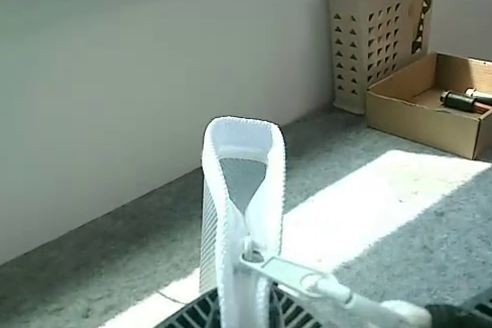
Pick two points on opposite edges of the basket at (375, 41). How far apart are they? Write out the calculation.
Actual size: about 13.5 cm
Opposite edges: (331, 50), (427, 50)
Size in pixels = 427 - 331 = 96 px
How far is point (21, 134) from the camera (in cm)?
43.8
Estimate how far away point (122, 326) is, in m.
0.385
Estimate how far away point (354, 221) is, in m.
0.451
